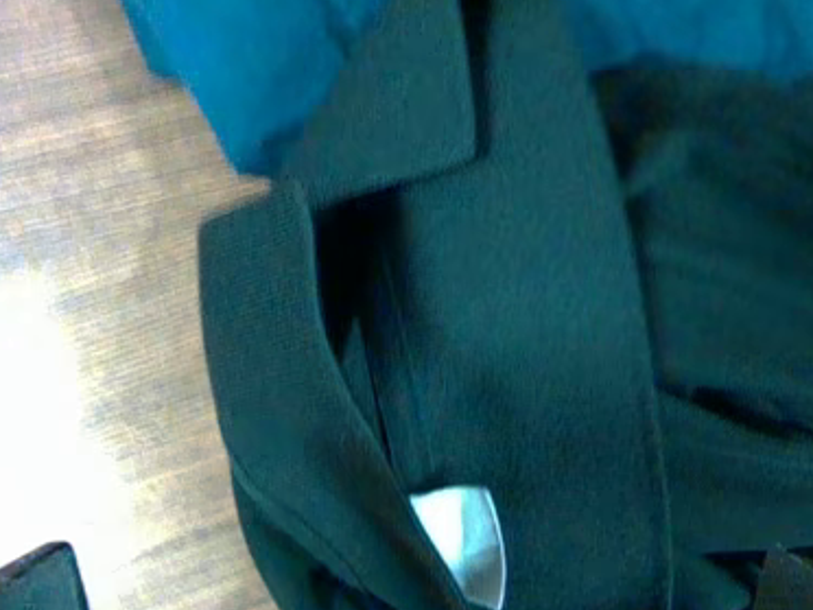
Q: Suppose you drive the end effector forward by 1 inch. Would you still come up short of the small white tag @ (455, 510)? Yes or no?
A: Yes.
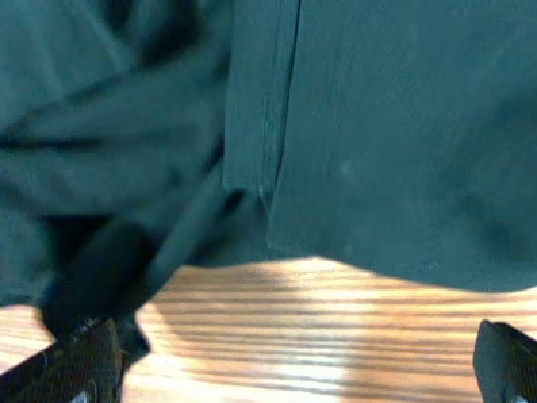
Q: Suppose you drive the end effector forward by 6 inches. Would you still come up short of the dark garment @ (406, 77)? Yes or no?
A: No.
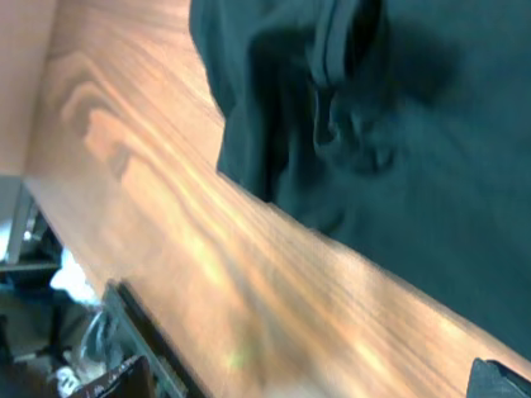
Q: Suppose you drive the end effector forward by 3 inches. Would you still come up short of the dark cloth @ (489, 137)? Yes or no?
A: Yes.
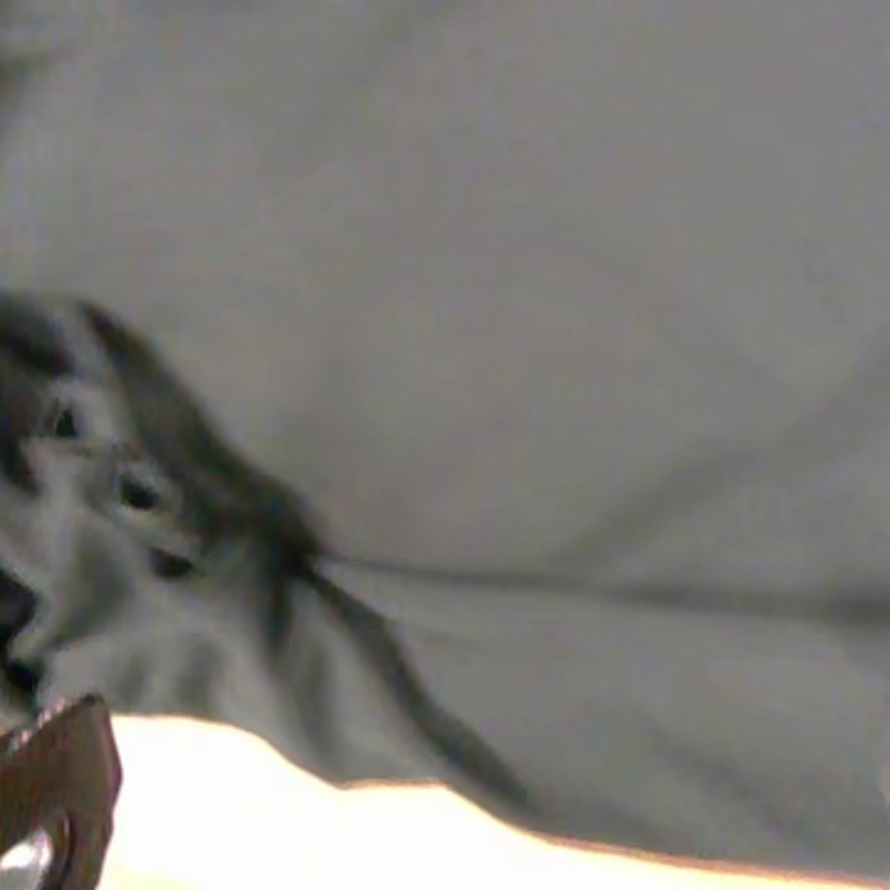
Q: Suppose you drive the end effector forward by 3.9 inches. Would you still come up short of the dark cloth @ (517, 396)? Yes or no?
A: Yes.
